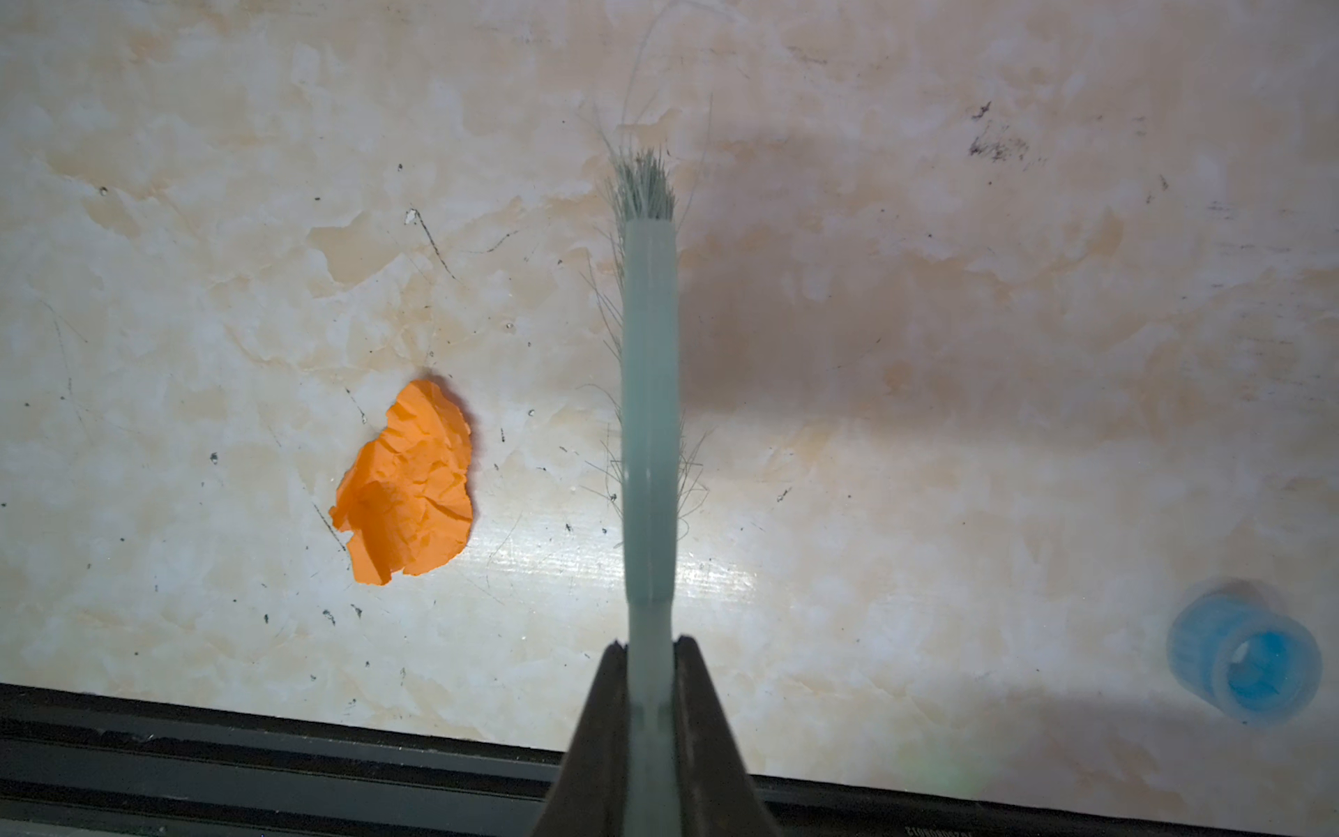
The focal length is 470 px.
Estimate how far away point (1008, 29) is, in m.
0.211
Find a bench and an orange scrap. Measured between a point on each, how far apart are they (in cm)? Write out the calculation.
Bench: pixel (217, 217), depth ≈ 21.8 cm
Orange scrap: pixel (406, 485), depth ≈ 22.1 cm
Difference across the image ≈ 14.5 cm
Depth difference = 22.1 - 21.8 = 0.3 cm
Total distance = √(difference across the image² + depth difference²) = √(14.5² + 0.3²) = 14.5 cm
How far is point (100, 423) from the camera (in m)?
0.225
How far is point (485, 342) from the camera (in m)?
0.221
